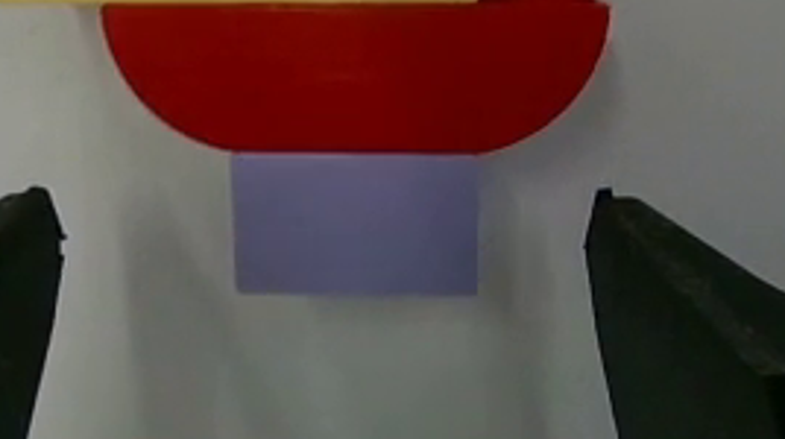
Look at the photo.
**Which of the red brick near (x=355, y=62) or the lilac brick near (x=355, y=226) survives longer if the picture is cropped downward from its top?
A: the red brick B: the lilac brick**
B

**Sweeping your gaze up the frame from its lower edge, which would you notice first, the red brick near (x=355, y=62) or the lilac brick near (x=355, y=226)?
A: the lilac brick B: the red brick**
A

